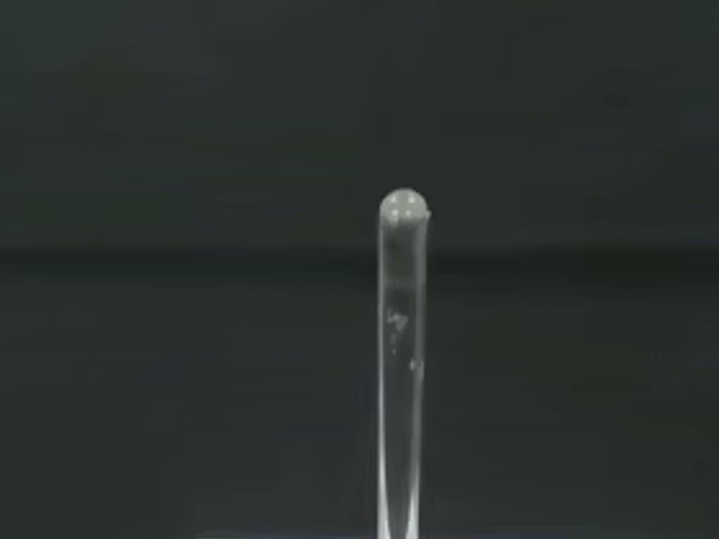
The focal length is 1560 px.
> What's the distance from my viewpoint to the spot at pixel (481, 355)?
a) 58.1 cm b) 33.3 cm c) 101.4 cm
a
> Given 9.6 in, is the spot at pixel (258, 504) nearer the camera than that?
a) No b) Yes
a
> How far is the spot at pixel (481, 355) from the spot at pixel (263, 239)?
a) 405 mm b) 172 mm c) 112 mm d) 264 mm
c
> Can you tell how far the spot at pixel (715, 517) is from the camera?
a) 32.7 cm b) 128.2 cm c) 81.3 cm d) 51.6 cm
d
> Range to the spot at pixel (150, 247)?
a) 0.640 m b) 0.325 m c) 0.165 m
a
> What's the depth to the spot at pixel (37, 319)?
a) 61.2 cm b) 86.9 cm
a
